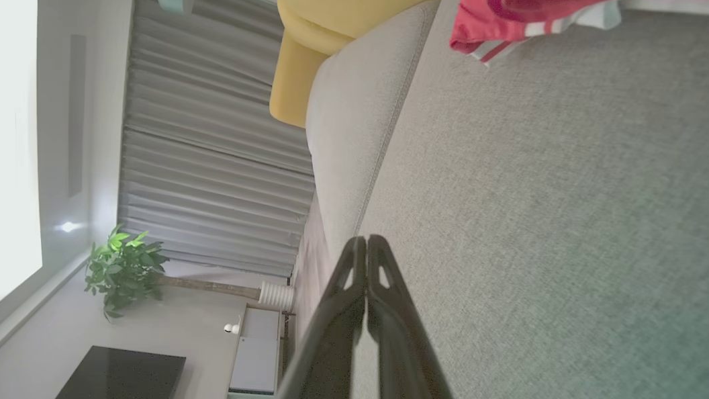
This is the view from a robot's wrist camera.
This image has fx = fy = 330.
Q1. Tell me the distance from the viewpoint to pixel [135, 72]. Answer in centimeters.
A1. 326.2

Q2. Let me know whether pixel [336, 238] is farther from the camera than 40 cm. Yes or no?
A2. Yes

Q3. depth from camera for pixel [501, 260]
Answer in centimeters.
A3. 16.6

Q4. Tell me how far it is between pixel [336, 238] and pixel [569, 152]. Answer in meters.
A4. 0.573

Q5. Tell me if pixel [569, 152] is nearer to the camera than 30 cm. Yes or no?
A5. Yes

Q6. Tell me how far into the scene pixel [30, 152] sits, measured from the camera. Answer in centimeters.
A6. 260.0

